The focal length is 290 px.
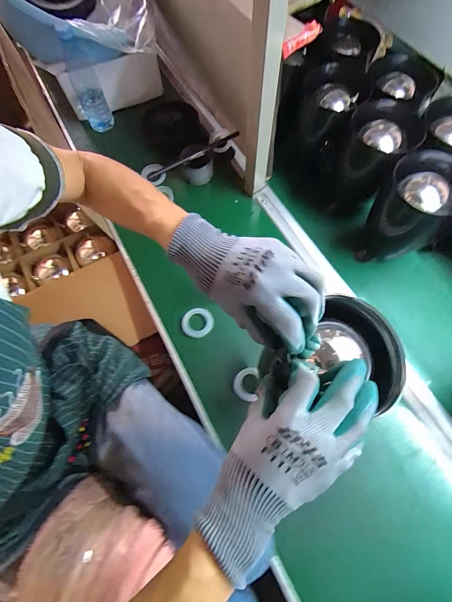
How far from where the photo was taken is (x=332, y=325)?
334 mm

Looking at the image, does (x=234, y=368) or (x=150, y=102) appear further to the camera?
(x=150, y=102)

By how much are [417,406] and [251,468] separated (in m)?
0.430

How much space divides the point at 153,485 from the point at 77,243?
1.935ft

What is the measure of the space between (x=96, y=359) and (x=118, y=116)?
0.778 meters

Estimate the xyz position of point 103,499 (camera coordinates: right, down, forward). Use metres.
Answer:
(-0.183, 0.295, 0.439)

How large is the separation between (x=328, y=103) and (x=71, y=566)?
839mm

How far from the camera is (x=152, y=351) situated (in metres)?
0.636

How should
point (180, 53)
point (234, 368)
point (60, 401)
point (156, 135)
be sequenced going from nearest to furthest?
1. point (60, 401)
2. point (234, 368)
3. point (180, 53)
4. point (156, 135)

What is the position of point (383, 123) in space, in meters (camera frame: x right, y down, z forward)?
(0.293, -0.329, 0.546)

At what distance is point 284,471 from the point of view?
23.0cm

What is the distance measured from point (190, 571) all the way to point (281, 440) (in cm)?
11.7

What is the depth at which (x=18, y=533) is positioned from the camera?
38.2cm

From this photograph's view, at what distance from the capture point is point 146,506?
1.371 ft

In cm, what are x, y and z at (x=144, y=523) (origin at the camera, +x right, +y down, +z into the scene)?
(-11.2, 30.4, 40.3)

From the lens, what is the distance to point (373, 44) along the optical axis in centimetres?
64.3

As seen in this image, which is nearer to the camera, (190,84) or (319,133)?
(319,133)

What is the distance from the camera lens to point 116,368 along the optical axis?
500 millimetres

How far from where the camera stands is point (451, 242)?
0.589 meters

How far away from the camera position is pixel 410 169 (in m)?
0.518

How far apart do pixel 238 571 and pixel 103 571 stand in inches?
9.27

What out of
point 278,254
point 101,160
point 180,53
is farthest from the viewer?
point 180,53

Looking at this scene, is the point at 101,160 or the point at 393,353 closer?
the point at 393,353
